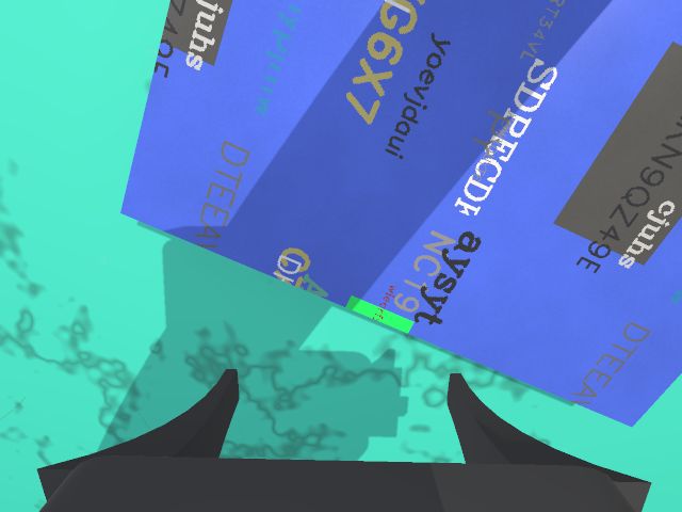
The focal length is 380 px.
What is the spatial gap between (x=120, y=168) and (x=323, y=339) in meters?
0.111

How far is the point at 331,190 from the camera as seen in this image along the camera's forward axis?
0.411ft

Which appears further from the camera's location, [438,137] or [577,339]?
[577,339]

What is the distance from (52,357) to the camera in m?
0.185

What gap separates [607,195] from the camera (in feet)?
0.397

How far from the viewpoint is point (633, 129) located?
114 millimetres

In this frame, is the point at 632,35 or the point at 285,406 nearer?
the point at 632,35

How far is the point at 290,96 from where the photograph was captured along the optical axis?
4.58 inches

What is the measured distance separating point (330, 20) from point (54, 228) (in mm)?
143

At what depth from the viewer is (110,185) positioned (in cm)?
15.5

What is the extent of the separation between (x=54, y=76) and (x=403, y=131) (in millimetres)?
132

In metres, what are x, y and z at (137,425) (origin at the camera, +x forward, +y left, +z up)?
(0.197, 0.106, -0.088)

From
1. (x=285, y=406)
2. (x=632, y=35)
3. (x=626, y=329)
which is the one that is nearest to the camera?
(x=632, y=35)

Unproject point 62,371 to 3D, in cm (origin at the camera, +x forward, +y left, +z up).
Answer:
(18.8, 13.8, -5.7)

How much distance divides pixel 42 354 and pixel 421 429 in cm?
19.0

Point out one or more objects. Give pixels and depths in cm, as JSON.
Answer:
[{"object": "book", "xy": [440, 172], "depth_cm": 12.1}]

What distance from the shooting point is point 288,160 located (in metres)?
0.123

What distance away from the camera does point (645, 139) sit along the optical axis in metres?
0.115
